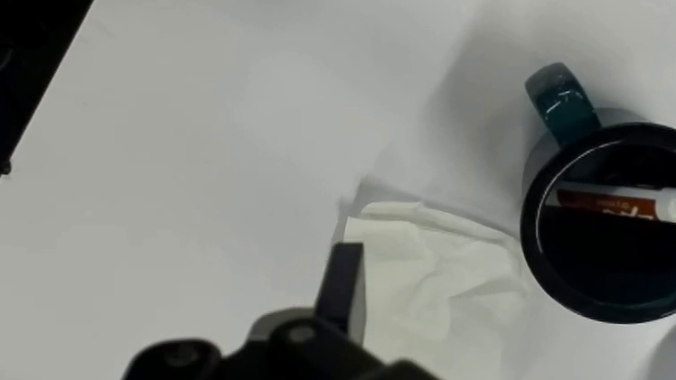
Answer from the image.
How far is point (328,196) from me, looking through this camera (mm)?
433 millimetres.

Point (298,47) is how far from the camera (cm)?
41.1 centimetres.

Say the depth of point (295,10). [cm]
40.6 centimetres.

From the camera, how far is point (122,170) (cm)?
46.1 centimetres.

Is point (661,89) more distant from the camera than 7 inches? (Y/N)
Y.

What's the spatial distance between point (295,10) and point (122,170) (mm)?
160 millimetres.

